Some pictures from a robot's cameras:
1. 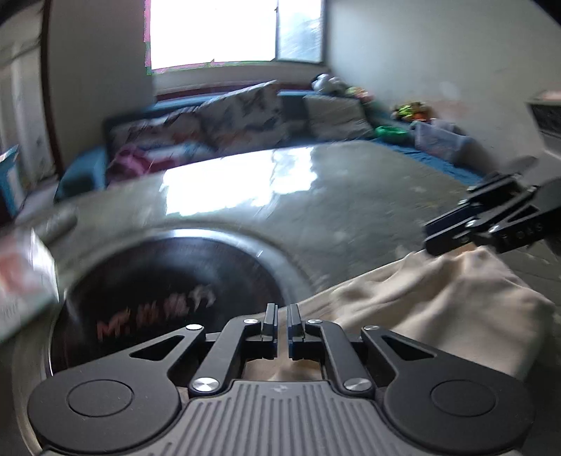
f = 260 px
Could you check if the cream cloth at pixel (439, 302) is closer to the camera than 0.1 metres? no
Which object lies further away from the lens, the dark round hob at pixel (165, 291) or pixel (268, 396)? the dark round hob at pixel (165, 291)
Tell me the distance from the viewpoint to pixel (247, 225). 0.31 metres
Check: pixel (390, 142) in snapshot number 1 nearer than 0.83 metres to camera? no
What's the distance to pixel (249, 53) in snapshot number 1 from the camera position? 2.33 metres
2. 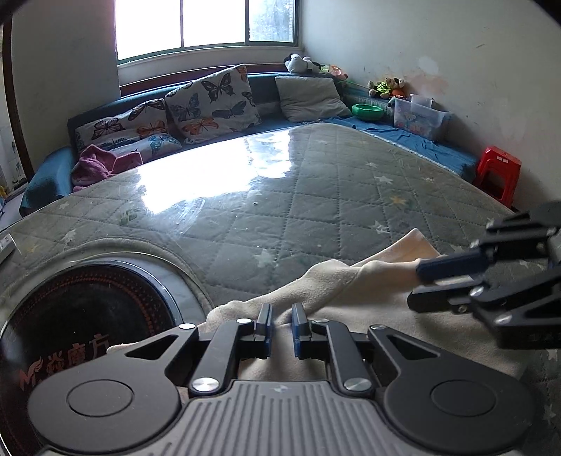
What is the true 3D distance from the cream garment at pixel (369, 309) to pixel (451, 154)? 1.88 metres
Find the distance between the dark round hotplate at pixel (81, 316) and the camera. 0.18 metres
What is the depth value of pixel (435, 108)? 1.63 metres
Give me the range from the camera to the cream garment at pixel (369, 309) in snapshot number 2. 0.17 metres
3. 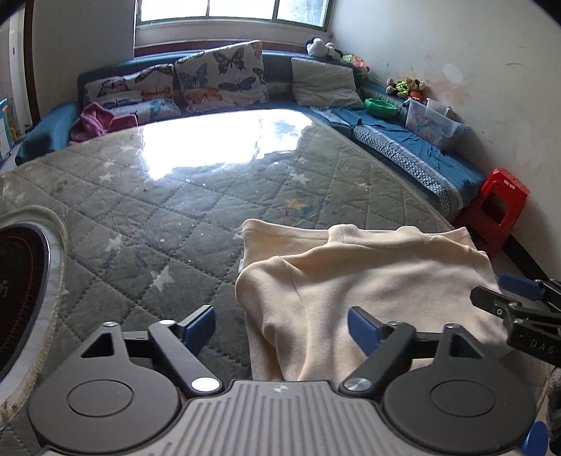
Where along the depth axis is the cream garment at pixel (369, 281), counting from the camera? 0.19 metres
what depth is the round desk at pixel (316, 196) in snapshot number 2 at 0.32 metres
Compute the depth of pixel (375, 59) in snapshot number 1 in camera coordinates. 2.18 metres
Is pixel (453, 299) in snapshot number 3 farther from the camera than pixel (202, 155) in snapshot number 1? no
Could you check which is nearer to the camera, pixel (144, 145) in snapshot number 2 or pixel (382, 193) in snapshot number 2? pixel (382, 193) in snapshot number 2
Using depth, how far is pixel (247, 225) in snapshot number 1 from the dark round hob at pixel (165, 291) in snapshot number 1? 0.13 metres
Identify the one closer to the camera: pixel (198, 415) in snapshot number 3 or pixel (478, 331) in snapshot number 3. pixel (198, 415) in snapshot number 3
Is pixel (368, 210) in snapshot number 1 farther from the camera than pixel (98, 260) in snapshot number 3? yes
